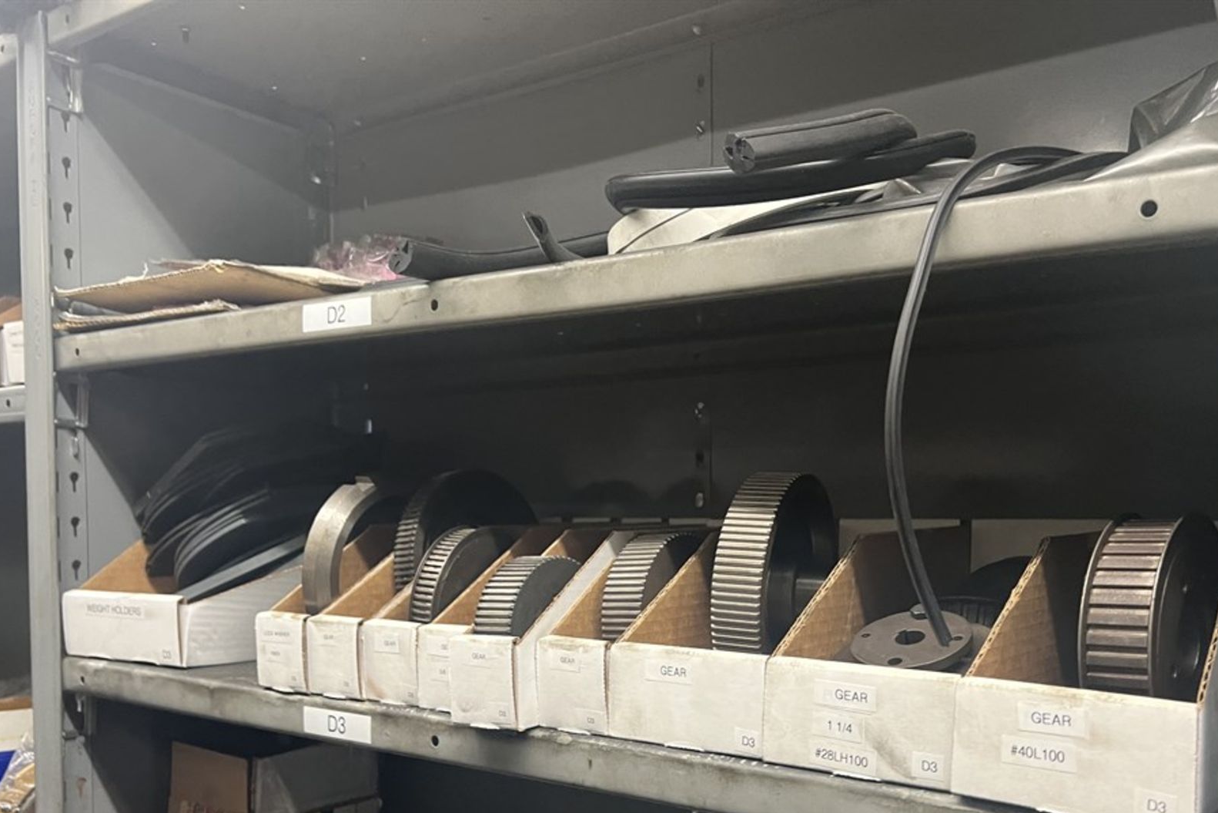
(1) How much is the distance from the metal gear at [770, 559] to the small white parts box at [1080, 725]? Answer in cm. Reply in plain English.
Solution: ~27.6 cm
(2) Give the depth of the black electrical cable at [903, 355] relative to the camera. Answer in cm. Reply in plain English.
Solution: The depth is 87.1 cm.
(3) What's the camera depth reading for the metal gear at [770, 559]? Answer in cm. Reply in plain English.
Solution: Around 103.8 cm.
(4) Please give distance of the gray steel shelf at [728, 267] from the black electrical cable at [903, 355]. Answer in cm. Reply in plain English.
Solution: About 15.6 cm apart.
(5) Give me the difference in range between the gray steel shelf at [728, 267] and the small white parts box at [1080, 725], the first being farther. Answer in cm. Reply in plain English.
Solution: About 12.9 cm further away.
